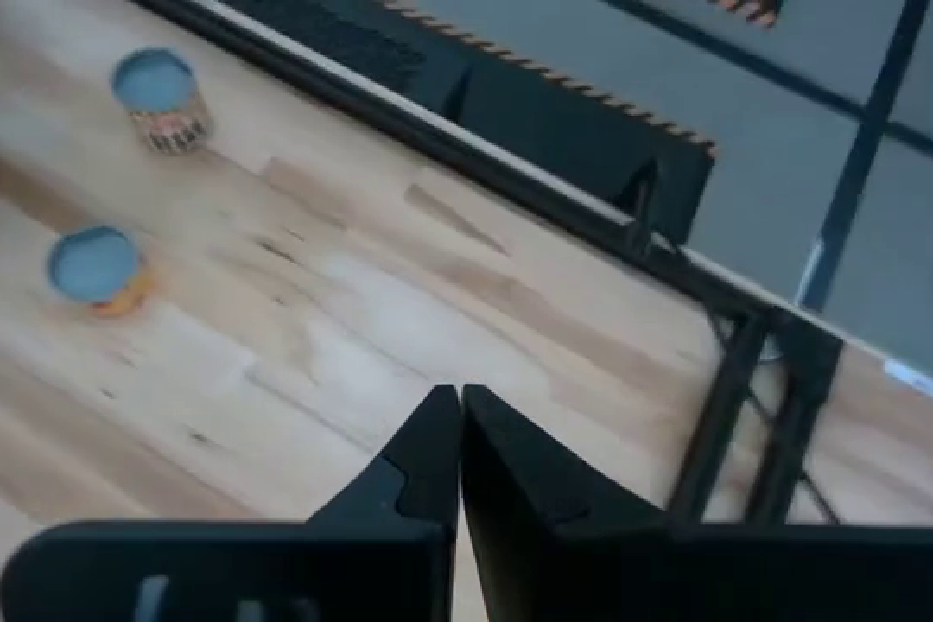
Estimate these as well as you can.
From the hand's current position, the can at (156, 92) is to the left.
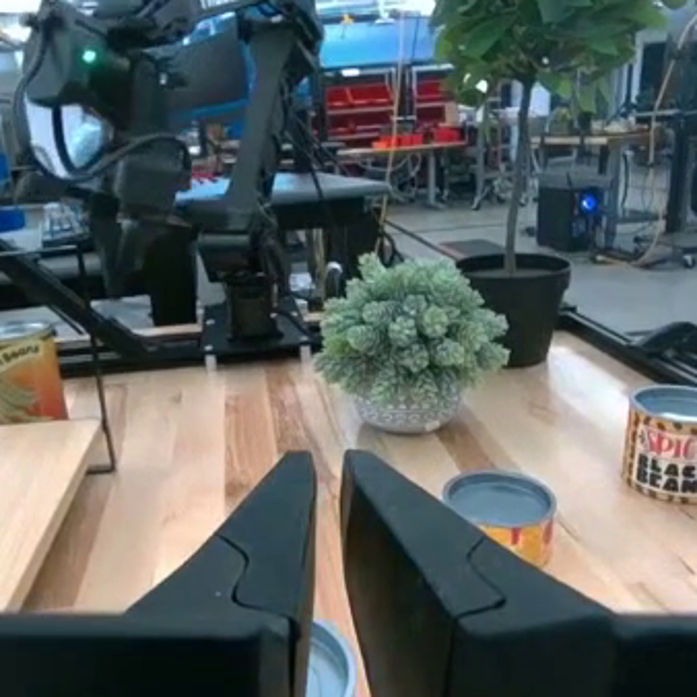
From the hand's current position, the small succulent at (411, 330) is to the right.
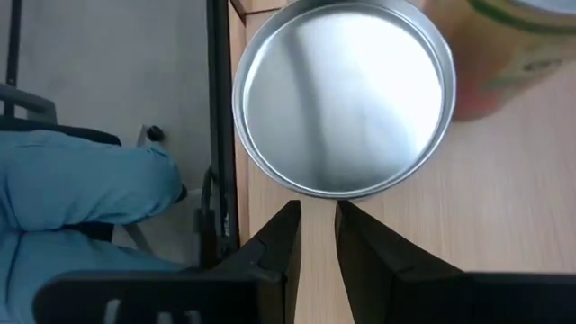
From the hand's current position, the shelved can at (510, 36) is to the right.
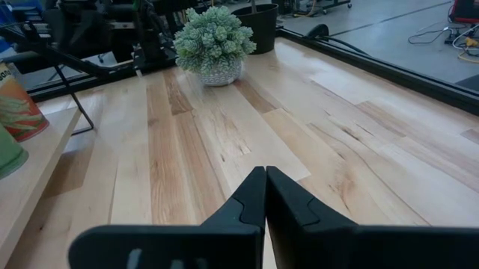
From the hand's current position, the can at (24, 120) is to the left.
